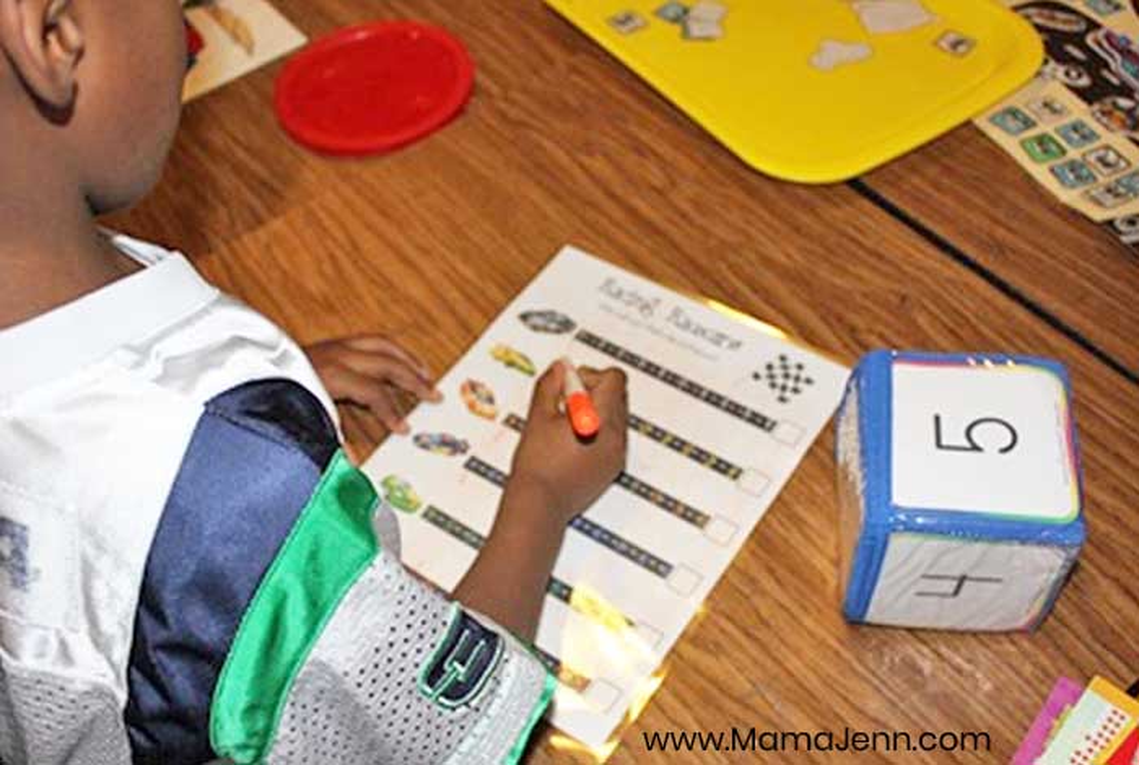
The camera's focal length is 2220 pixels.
- what depth is the red plastic lid at
No need to be exact. Answer in a sentence.
- Judging by eye, the red plastic lid is 1.4 meters from the camera.
- Tell me the distance between the foam number cube seen at (957, 492) and the red plastic lid seen at (373, 87). No need to be exact. Answer in a sentence.
- Taking depth into account, the foam number cube seen at (957, 492) and the red plastic lid seen at (373, 87) are 0.5 meters apart.
- Which one's further back, the surface at (257, 170) or the orange marker? Answer in a sentence.
- Between the surface at (257, 170) and the orange marker, the one lying at greater depth is the surface at (257, 170).
- Estimate the true distance between the surface at (863, 222) and the orange marker seen at (580, 404). No need to be exact. Answer in a sentence.
- Between the surface at (863, 222) and the orange marker seen at (580, 404), the distance is 0.2 meters.
